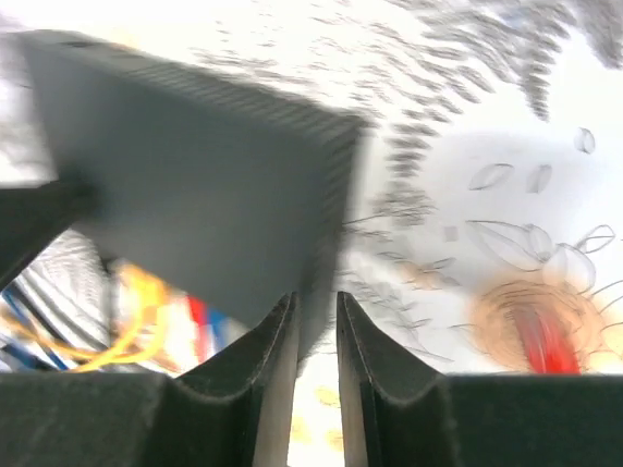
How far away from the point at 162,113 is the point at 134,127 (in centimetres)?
1.9

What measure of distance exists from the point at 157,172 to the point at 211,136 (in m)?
0.038

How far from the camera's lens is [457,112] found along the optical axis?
0.423 ft

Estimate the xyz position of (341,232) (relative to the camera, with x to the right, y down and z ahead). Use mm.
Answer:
(12, 0, 167)

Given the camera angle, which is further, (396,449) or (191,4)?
(191,4)

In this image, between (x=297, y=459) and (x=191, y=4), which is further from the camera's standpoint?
(x=297, y=459)

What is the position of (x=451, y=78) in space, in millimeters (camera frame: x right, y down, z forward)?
(41, -45, 126)

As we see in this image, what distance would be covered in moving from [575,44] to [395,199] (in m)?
0.069

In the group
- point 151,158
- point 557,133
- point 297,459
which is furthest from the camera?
point 297,459

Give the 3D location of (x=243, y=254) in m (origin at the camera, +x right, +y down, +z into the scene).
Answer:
(-0.027, 0.008, 0.171)

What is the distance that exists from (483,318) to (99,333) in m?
0.313

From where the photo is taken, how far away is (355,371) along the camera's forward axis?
0.266 ft

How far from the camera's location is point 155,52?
0.595 ft

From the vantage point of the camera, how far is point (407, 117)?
13.8 centimetres

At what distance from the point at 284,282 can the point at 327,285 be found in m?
0.022

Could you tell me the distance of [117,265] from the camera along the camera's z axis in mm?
283

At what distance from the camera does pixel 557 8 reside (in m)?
0.106

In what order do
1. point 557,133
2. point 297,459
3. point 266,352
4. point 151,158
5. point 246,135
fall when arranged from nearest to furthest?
point 266,352, point 557,133, point 246,135, point 151,158, point 297,459

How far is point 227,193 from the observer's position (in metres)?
0.160

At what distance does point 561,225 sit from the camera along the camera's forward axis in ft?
0.417

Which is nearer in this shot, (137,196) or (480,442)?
(480,442)

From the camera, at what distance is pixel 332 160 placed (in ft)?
0.453

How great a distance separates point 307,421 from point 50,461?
239 mm
